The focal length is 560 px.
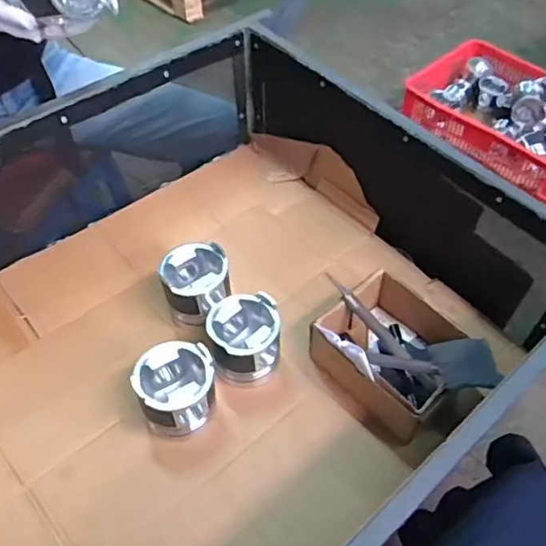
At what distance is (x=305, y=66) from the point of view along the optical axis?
94.0 centimetres

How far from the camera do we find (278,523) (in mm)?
699

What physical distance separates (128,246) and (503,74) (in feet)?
5.335

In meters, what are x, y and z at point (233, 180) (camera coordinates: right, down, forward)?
(-0.075, -0.178, 1.095)

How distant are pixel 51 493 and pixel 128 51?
173.6 centimetres

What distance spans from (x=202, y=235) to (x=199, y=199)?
8.0cm

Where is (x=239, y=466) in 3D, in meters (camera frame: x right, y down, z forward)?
(-0.045, 0.260, 0.740)

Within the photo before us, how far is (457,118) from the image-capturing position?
180.0 centimetres

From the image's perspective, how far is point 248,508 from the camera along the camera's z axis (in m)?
0.708

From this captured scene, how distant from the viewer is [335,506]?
27.77 inches

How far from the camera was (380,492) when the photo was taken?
0.709 metres

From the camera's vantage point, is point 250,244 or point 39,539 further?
point 250,244

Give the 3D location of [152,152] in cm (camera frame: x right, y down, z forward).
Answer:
(-23.3, -23.3, 111.2)

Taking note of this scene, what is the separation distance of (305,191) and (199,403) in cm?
50.9

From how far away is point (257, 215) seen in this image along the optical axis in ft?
3.446

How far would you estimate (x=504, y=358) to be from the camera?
0.854m

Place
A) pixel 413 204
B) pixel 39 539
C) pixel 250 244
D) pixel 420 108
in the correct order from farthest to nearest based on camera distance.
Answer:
pixel 420 108 → pixel 250 244 → pixel 413 204 → pixel 39 539

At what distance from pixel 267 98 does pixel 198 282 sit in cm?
44.5

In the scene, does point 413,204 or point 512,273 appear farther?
point 413,204

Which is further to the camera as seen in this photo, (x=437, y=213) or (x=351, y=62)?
(x=351, y=62)

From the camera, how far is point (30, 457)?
0.739m

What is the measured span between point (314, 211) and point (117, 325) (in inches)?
16.36

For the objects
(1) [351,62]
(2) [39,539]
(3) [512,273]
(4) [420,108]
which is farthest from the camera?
(1) [351,62]
